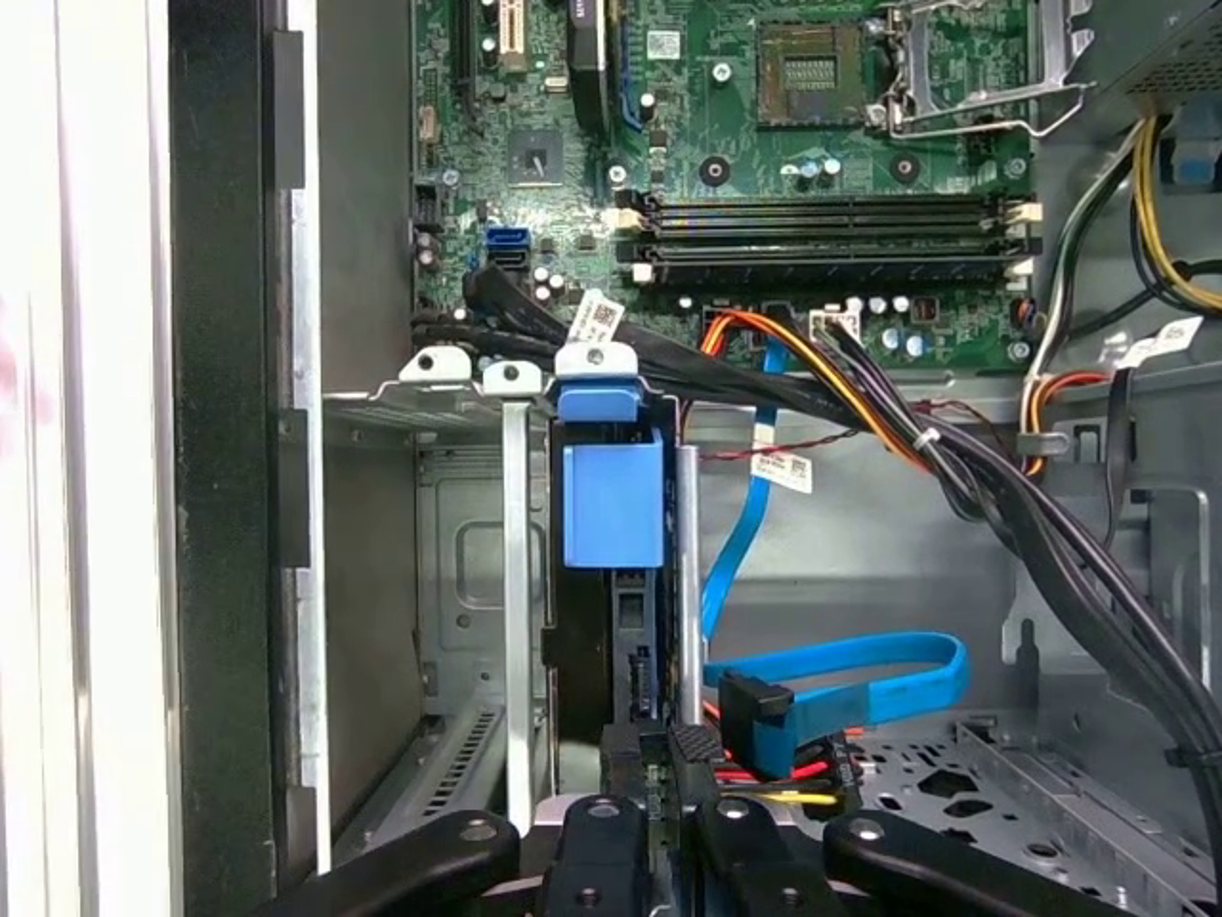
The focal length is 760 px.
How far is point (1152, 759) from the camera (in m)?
0.242
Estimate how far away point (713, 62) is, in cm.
30.3
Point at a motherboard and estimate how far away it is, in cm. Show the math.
Location: (690, 161)
Edges: (413, 186), (1032, 186)
Size in pixels = 1032 − 413 = 619 px
Actual size ≈ 24.6 cm
Distance from the camera = focal length × actual size ÷ size in pixels = 760 × 24.6 ÷ 619 = 30.2 cm
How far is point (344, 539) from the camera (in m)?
0.228
